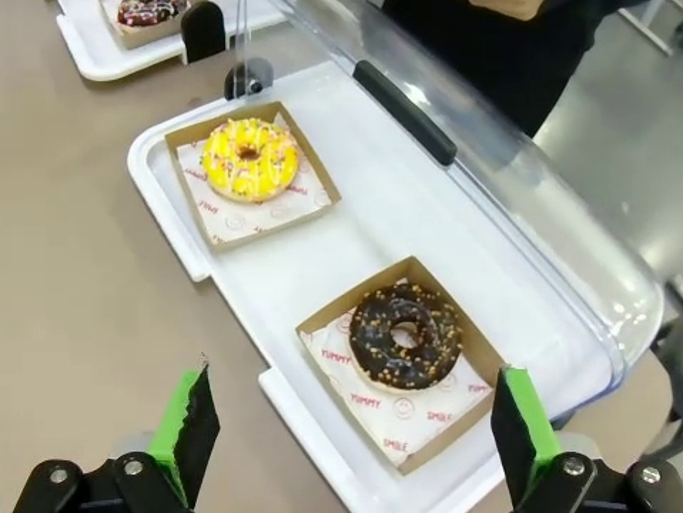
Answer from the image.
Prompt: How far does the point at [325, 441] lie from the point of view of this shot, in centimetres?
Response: 37.5 centimetres.

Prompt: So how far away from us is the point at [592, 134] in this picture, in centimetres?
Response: 203.3 centimetres.

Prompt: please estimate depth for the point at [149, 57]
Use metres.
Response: 0.552 metres.

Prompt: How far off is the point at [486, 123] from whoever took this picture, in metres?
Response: 0.343 metres.

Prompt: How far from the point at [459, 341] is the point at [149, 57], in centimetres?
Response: 46.6 centimetres.

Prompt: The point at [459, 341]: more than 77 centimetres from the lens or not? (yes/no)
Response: No.

